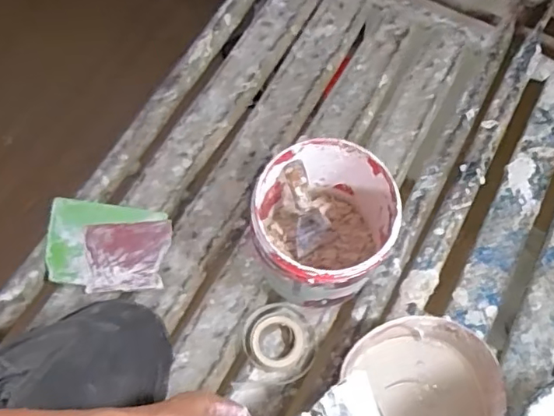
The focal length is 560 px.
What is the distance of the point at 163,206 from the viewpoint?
0.887m

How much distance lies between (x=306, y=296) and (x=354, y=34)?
19.78 inches

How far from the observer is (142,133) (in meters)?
0.934

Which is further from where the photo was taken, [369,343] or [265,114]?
[265,114]

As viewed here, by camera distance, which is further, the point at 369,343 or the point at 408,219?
the point at 408,219

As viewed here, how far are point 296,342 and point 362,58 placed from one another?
1.650ft

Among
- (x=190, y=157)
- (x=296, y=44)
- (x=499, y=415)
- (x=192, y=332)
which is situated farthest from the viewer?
(x=296, y=44)

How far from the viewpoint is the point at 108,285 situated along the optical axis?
32.13 inches

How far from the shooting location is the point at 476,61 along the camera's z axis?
3.151 feet

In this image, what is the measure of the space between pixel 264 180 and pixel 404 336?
0.931 feet

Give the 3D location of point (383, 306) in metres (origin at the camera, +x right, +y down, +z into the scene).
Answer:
(0.155, 0.142, 0.799)

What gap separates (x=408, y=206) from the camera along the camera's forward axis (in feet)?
2.830

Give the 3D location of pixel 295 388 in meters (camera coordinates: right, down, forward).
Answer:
(0.025, 0.246, 0.764)

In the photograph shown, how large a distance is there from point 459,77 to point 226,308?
0.555 meters

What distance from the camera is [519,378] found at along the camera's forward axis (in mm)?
733

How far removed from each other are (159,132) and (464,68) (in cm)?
53.0

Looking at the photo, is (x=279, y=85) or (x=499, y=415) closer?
(x=499, y=415)

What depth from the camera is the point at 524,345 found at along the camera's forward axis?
75.2cm

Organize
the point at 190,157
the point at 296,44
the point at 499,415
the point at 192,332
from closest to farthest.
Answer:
1. the point at 499,415
2. the point at 192,332
3. the point at 190,157
4. the point at 296,44

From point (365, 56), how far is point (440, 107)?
160 millimetres

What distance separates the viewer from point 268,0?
103.2cm

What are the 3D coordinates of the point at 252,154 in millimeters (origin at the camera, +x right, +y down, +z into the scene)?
(-38, -85, 906)

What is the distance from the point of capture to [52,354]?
597mm
